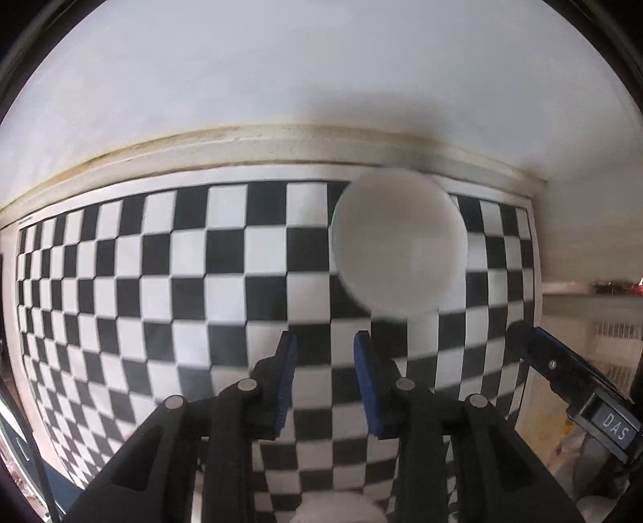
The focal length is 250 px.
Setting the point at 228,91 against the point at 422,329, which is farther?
the point at 422,329

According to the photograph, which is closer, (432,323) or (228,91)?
(228,91)

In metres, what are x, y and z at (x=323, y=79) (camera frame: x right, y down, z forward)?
(0.000, -0.144, 0.141)

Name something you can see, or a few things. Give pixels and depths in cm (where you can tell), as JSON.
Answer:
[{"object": "checkered cloth", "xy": [201, 282], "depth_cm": 18.4}, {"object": "wall", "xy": [322, 81], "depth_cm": 14.3}, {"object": "white bowl", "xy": [398, 246]}]

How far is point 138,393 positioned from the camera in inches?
6.45

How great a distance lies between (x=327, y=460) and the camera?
0.601ft

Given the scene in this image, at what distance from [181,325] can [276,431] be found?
154mm

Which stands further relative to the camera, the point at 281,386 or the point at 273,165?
the point at 273,165

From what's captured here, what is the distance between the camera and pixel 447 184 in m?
0.216

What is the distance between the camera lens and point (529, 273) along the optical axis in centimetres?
22.9

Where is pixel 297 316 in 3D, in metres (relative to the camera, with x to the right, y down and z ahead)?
(-0.020, 0.034, 0.192)

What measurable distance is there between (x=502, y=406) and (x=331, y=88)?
0.386 m

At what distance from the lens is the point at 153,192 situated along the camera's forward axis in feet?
0.597

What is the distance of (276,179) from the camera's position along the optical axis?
0.198 metres

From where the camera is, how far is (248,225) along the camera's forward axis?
0.632 feet

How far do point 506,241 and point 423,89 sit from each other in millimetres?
191

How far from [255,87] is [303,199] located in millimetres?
104

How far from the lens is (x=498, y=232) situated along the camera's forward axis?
224 millimetres
